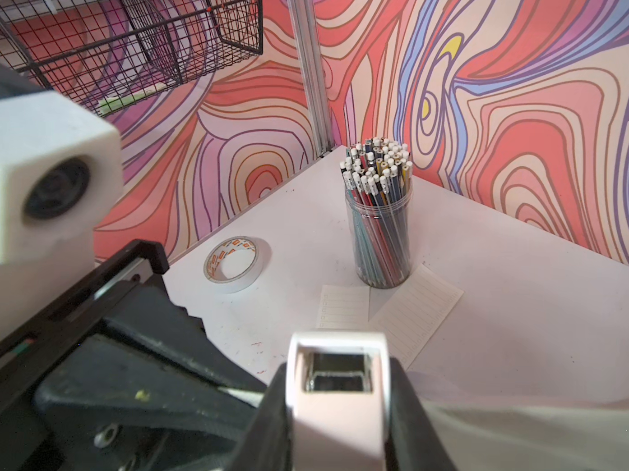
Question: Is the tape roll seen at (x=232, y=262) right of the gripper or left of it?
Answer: left

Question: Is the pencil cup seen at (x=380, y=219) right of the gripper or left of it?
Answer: right

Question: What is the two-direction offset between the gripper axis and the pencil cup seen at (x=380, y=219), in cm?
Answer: 4.2 centimeters right, 8.7 centimeters down

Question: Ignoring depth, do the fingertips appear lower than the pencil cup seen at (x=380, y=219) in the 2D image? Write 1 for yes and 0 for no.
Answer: 1

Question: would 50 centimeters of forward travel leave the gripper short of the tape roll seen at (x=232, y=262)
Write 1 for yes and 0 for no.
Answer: 0

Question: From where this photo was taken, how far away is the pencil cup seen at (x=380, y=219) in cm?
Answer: 35.8 centimeters

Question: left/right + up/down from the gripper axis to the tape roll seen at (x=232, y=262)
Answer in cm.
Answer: 18.2 centimeters left, 21.4 centimeters down

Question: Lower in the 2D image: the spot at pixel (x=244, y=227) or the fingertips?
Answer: the fingertips

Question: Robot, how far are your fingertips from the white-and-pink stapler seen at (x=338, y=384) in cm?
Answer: 0.8 centimeters

